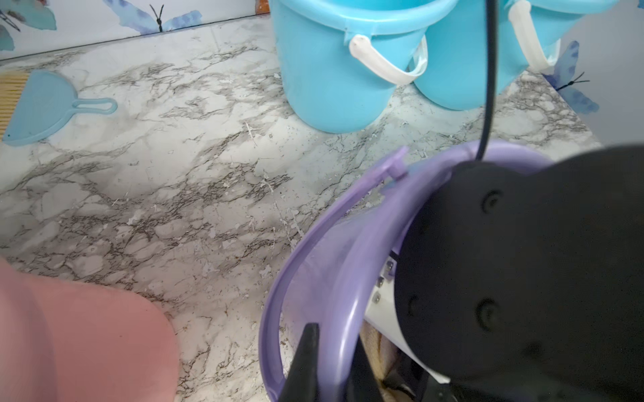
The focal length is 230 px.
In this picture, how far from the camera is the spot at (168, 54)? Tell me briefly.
From where the picture was taken, the spot at (168, 54) is about 14.8 in away.
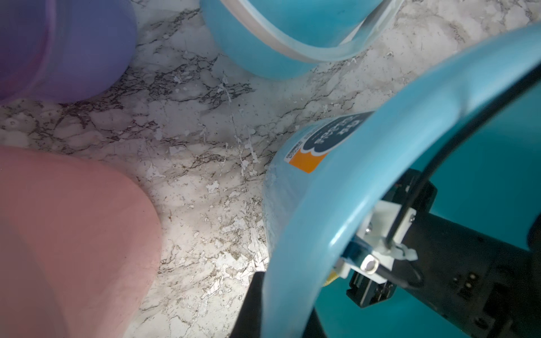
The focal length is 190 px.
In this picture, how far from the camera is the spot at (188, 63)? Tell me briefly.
From where the picture was taken, the spot at (188, 63) is about 8.7 in away.
